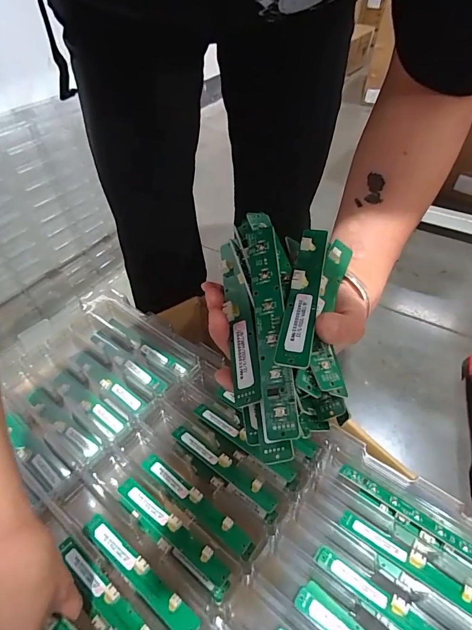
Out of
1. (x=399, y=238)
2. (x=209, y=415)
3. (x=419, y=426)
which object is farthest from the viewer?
(x=419, y=426)

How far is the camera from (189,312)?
63.7cm

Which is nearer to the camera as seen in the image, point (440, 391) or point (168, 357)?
point (168, 357)

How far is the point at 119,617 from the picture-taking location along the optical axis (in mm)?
308

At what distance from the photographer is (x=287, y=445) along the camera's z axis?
0.21 m

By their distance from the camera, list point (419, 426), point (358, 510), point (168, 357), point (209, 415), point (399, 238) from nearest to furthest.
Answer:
point (399, 238)
point (358, 510)
point (209, 415)
point (168, 357)
point (419, 426)

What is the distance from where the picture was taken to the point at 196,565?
13.27 inches

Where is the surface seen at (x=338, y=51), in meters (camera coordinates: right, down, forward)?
(0.128, -0.330, 0.478)

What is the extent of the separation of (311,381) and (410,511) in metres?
0.24

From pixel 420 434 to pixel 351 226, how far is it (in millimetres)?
642

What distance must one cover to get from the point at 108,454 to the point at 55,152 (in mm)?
772

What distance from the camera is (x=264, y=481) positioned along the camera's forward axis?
39.0 cm

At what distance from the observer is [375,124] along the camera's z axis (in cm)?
32.0

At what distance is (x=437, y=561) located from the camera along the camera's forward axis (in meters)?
0.33

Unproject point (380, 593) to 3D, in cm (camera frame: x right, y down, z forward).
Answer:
(12.2, 23.7, 31.1)

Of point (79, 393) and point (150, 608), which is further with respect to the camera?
point (79, 393)

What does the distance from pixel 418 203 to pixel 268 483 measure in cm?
30.3

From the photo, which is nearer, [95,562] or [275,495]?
[95,562]

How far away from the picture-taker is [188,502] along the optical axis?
37.3 centimetres

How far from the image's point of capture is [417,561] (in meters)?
0.33

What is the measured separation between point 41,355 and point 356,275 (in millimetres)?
428

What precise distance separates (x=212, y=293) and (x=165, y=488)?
24.1 centimetres

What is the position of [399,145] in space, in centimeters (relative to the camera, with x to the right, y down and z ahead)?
(12.8, -13.2, 29.6)
